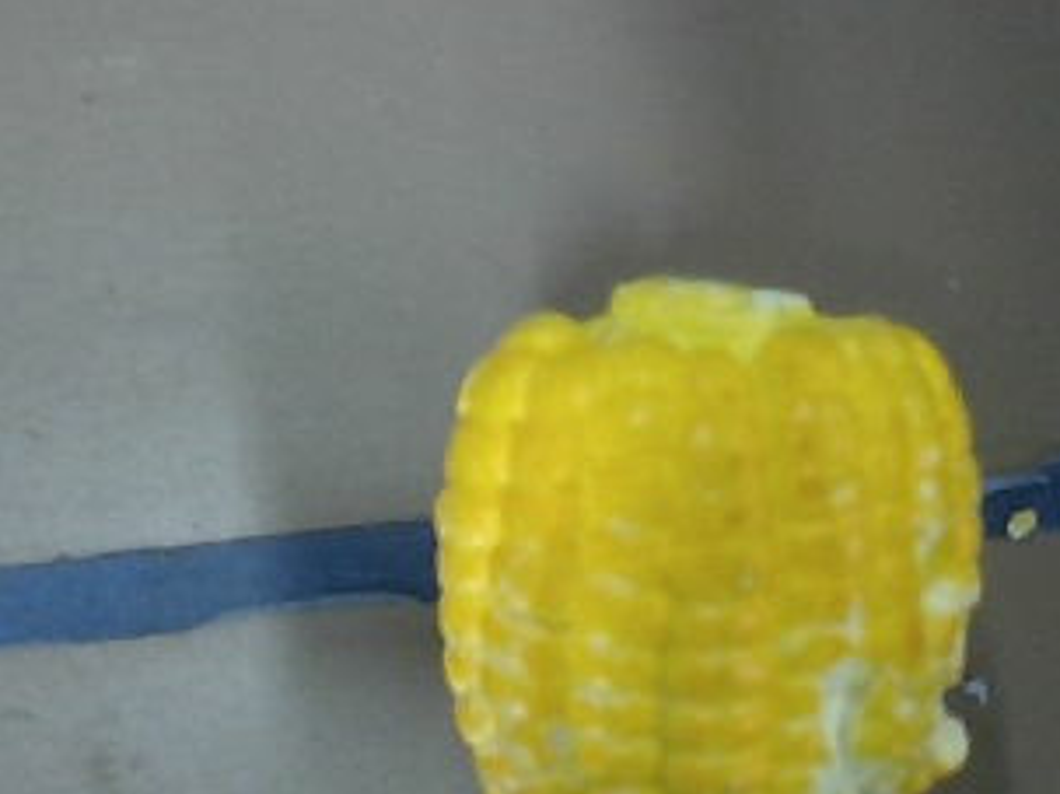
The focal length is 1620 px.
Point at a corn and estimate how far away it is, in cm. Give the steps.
Location: (708, 505)
Edges: (460, 720), (956, 720)
Apparent size = 956 − 460 = 496 px
Actual size ≈ 4.6 cm
Distance from the camera = focal length × actual size / apparent size = 1620 × 4.6 / 496 = 15.0 cm
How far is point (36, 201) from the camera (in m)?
0.188
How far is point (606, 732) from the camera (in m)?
0.141
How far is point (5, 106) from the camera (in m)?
0.187
